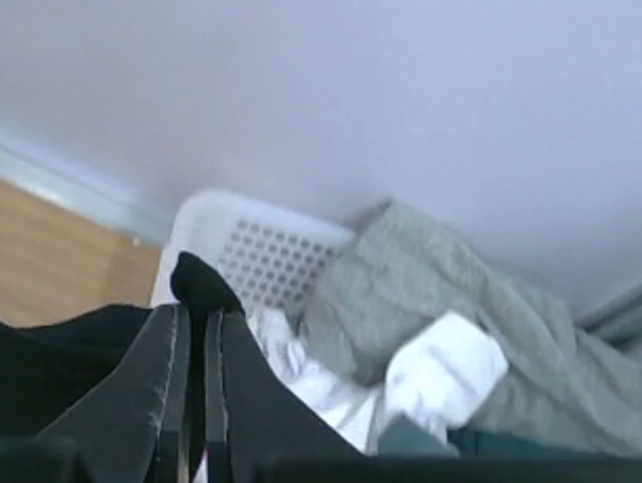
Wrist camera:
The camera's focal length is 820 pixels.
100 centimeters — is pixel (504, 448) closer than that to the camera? Yes
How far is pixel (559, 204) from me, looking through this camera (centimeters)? 61.6 centimeters
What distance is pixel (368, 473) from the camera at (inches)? 1.4 inches
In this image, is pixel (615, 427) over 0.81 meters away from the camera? No
